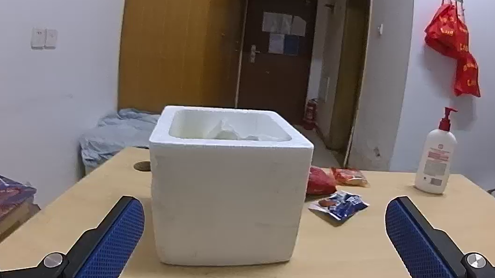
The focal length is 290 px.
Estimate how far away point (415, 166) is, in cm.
173.2
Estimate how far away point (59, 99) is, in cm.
113.0
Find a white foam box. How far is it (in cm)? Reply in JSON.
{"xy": [227, 199], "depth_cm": 29.4}
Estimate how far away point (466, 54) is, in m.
1.50
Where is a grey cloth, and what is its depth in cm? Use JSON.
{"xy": [127, 127], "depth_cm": 154.3}
